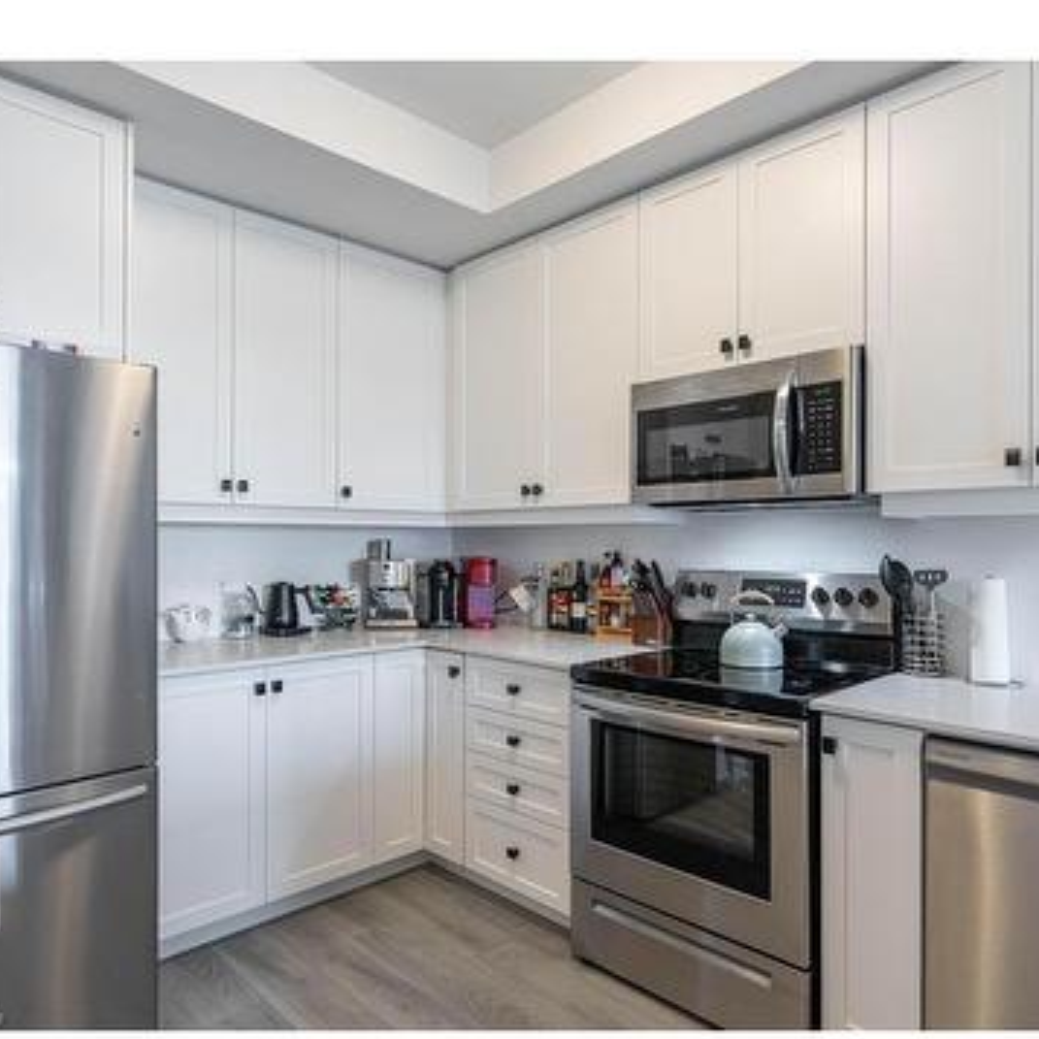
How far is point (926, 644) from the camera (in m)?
2.107
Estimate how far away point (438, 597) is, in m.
3.234
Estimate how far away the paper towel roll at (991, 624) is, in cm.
192.8
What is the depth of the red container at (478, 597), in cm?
326.2
